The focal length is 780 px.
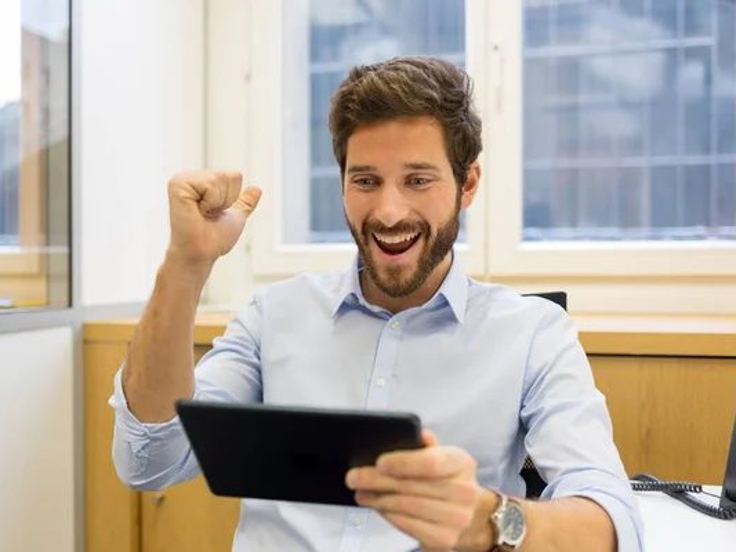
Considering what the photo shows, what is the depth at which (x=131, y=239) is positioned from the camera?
7.41 feet

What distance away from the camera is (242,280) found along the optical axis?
2616 millimetres

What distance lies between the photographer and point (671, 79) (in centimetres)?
228

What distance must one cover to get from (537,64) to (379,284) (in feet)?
4.47

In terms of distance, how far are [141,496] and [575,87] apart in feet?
5.56

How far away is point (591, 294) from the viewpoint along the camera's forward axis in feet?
7.51

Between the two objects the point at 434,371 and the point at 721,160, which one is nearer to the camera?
the point at 434,371

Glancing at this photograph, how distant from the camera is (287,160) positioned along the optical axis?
2.63m

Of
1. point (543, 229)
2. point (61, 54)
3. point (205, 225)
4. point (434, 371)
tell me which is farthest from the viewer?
point (543, 229)

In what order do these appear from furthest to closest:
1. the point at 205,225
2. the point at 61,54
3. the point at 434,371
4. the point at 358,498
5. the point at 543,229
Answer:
1. the point at 543,229
2. the point at 61,54
3. the point at 434,371
4. the point at 205,225
5. the point at 358,498

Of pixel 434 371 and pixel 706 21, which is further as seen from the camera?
pixel 706 21

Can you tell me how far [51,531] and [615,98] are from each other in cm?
195

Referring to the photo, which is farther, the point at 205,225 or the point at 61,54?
the point at 61,54

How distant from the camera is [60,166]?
198 cm

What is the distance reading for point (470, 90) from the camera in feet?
4.37

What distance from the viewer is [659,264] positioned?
2.22 m

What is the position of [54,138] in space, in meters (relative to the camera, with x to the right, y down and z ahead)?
(-0.79, -0.35, 1.96)

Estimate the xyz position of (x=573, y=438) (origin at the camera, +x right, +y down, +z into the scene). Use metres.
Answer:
(0.28, 0.22, 1.06)

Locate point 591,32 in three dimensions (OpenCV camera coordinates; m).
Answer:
(0.67, -0.73, 2.34)

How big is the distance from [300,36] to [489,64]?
0.67 m

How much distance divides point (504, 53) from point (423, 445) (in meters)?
1.90

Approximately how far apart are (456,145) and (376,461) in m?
0.73

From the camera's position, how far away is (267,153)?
8.51 ft
